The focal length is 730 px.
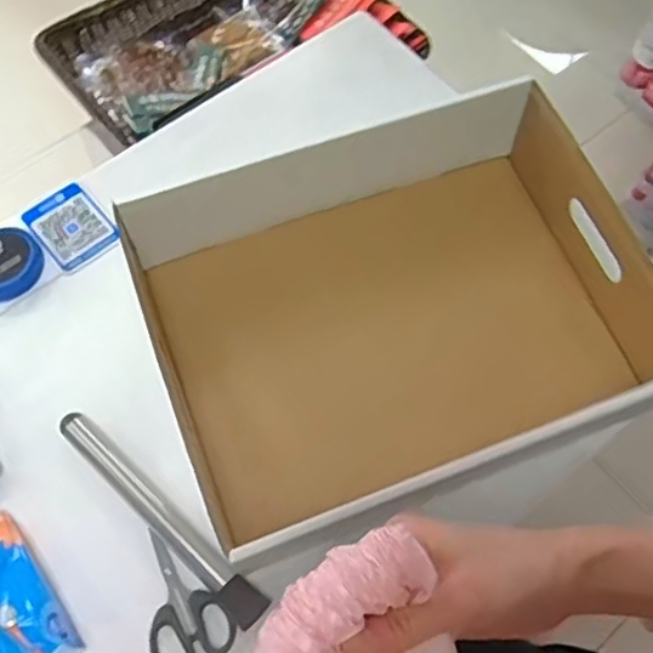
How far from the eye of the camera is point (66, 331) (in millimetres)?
683

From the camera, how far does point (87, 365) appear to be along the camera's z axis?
26.48 inches

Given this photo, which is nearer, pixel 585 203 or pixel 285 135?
pixel 585 203

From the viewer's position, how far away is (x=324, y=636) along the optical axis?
29.7 cm

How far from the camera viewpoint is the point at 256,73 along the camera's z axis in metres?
0.868

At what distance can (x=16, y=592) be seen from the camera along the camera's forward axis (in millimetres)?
552

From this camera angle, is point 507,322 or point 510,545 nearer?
point 510,545

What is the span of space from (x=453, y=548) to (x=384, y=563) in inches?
1.82

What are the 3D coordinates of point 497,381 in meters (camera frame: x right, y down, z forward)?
(0.168, 0.054, 0.715)

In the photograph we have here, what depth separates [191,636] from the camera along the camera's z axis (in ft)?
1.890

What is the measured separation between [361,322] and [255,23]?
507 millimetres

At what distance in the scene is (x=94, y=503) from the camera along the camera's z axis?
0.619 m

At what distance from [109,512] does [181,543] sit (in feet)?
0.236

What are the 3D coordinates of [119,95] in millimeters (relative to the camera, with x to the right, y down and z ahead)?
(-259, -289, 918)

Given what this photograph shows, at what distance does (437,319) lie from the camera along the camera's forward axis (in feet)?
2.399

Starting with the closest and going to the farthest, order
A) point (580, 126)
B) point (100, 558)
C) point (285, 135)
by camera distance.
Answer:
point (100, 558)
point (285, 135)
point (580, 126)

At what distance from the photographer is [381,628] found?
0.324 m

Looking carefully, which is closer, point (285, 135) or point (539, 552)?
point (539, 552)

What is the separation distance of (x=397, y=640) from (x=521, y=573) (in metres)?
0.065

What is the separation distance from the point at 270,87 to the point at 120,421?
0.445m

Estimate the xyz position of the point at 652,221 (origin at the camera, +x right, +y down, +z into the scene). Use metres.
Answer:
(0.653, -0.210, 1.452)

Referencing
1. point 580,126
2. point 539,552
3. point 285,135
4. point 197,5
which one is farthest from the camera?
point 580,126

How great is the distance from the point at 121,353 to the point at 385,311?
0.262 m
